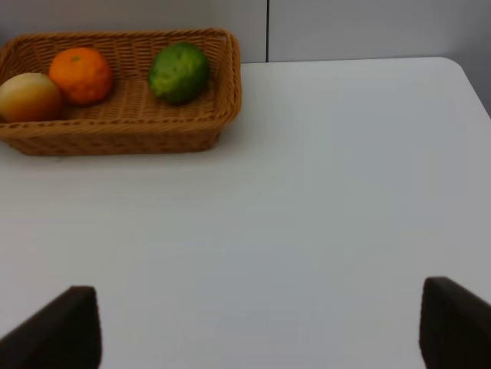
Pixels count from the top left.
required lateral move for the tan basket located at (132, 122):
Left
depth reading for the tan basket located at (132, 122):
493 mm
